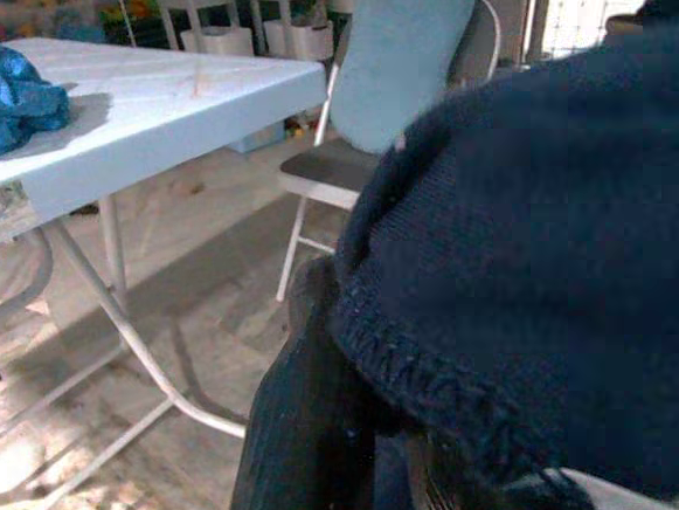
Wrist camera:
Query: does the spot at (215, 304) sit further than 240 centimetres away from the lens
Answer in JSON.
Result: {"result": false}
